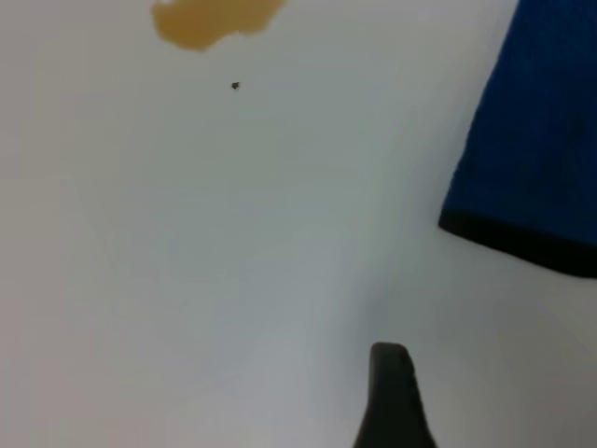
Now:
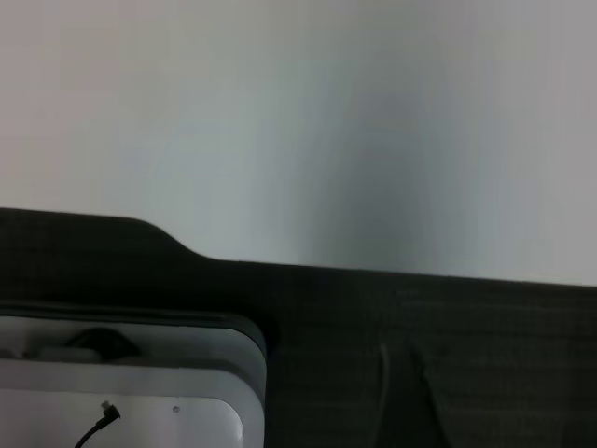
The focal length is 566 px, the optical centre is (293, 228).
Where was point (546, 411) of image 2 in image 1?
out of view
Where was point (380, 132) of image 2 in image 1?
out of view
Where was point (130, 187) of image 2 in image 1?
out of view
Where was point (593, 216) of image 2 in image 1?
out of view
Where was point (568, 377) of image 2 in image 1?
out of view
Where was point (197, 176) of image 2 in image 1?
out of view
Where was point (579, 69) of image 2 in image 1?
out of view
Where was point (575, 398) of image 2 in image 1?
out of view
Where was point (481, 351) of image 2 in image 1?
out of view
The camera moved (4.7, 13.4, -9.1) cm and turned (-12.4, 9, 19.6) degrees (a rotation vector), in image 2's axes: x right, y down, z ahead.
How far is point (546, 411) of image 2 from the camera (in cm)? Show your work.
In image 1: out of view, so can't triangulate
Estimated depth ~ 117.2 cm
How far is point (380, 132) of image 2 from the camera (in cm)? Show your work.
In image 1: out of view, so can't triangulate
Estimated depth ~ 40.1 cm
